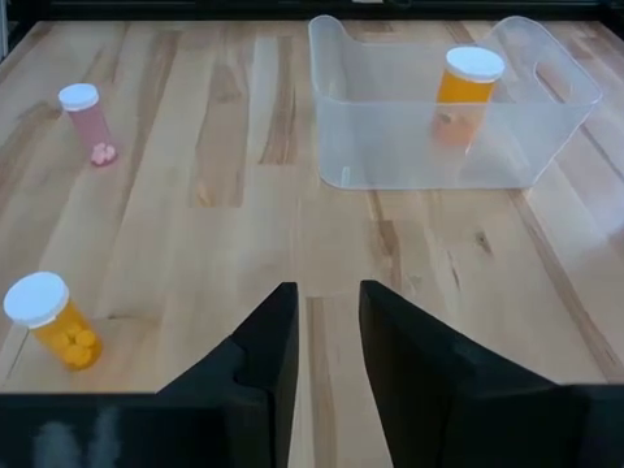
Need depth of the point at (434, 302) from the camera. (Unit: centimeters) Approximately 26.7 centimeters.
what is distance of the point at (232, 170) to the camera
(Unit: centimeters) 34.1 centimeters or so.
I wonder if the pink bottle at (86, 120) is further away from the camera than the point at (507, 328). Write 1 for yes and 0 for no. 1
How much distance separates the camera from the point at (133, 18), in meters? 0.525 meters.
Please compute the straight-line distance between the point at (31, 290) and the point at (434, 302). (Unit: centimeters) 22.0 centimeters or so.
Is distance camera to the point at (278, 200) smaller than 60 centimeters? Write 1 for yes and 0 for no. 1
